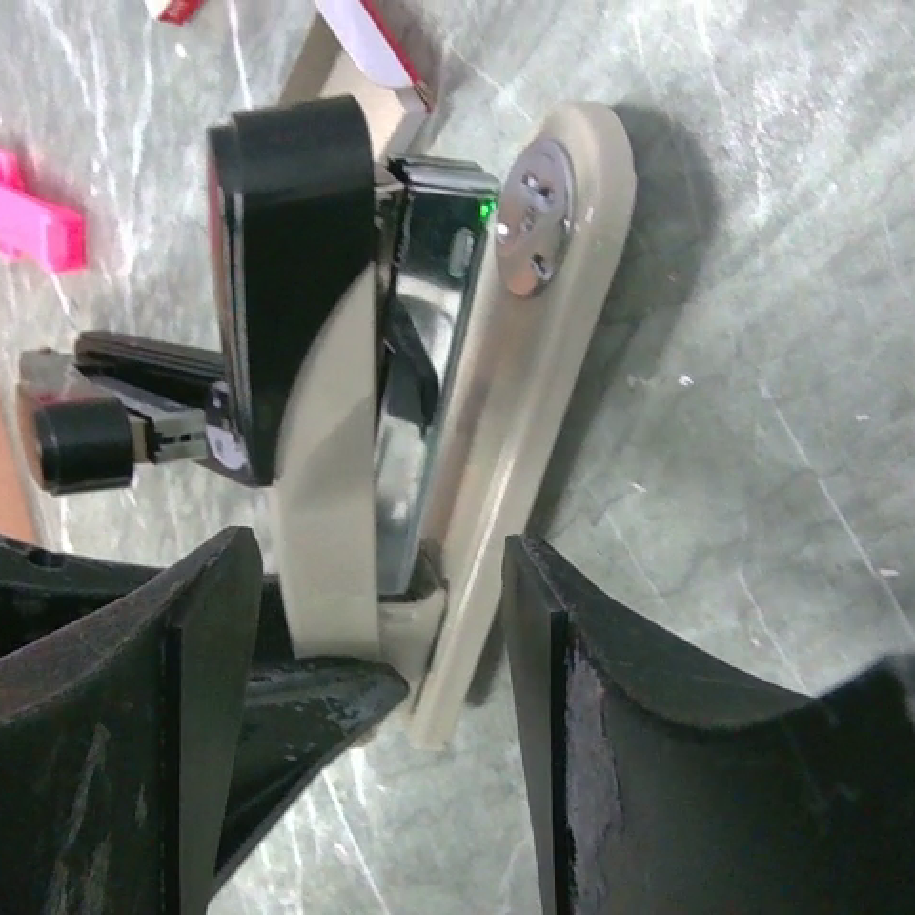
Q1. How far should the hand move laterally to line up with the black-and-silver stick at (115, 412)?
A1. 3.1 inches to the left

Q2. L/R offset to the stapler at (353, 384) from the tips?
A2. 0.2 inches to the left

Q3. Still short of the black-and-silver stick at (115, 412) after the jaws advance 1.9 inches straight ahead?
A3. yes

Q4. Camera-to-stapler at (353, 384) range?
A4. 5.8 inches

